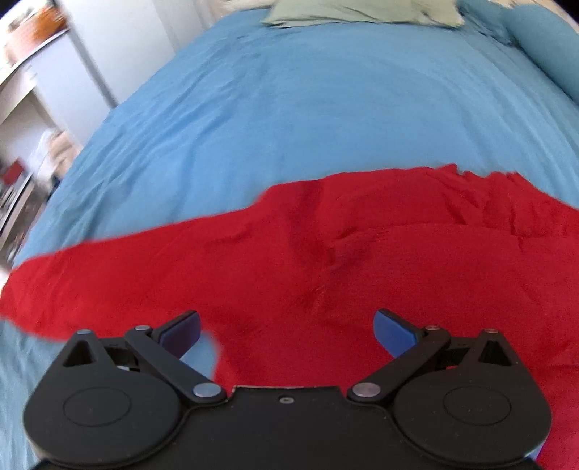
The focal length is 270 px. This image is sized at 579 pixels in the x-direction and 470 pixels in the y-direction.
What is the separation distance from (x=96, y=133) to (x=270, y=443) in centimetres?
60.3

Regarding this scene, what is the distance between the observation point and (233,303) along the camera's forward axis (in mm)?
203

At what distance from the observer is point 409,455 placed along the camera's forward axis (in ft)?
0.132

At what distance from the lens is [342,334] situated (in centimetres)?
18.3

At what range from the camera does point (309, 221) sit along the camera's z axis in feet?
0.756

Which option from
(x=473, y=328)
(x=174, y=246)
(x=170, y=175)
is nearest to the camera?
(x=473, y=328)

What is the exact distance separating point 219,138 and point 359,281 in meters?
0.273

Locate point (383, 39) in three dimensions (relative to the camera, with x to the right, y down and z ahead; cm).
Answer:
(22.5, -56.5, 48.9)

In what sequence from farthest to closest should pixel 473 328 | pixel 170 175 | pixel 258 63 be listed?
pixel 258 63 → pixel 170 175 → pixel 473 328

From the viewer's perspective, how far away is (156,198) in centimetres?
29.1

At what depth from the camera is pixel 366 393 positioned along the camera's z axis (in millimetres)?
61

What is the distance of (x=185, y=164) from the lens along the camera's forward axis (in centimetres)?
31.4

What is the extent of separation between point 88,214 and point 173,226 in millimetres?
165

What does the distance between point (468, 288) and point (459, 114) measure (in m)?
0.301

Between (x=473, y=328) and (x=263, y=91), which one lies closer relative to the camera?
(x=473, y=328)

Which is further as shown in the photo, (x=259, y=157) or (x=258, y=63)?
(x=258, y=63)

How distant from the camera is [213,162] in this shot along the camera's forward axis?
30.9cm

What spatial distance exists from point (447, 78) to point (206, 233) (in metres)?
0.518

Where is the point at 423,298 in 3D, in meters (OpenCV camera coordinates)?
(0.097, 0.030, 0.186)

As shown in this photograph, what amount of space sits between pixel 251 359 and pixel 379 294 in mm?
105

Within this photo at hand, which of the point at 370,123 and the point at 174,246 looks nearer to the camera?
the point at 174,246

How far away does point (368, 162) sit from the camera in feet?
0.907

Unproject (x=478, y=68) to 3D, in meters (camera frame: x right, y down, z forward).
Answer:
(0.434, -0.455, 0.400)
